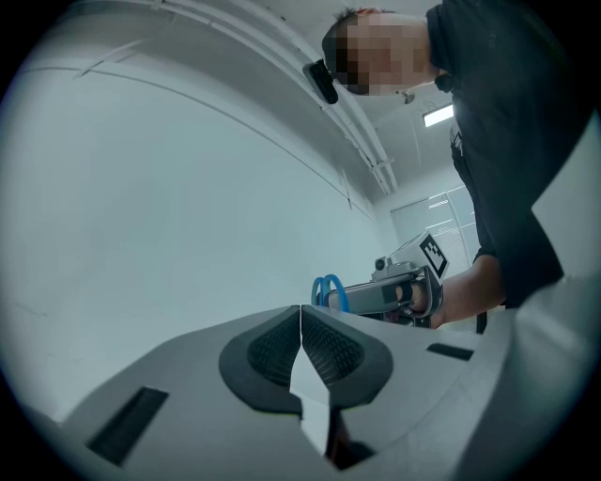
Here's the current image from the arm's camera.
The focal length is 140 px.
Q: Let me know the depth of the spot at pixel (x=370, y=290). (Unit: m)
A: 0.136 meters.
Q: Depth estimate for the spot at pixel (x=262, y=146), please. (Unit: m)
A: 0.784 meters.
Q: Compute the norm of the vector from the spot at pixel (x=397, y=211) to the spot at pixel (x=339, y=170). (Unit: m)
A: 1.436 meters.
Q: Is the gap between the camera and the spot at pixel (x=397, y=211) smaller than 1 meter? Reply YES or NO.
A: NO.
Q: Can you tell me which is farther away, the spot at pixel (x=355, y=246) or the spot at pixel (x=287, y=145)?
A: The spot at pixel (x=355, y=246).
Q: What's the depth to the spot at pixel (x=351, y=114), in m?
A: 1.150 meters.
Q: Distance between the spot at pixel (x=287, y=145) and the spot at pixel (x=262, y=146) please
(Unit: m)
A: 0.295 meters.
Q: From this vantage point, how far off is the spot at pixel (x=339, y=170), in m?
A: 1.678 meters.
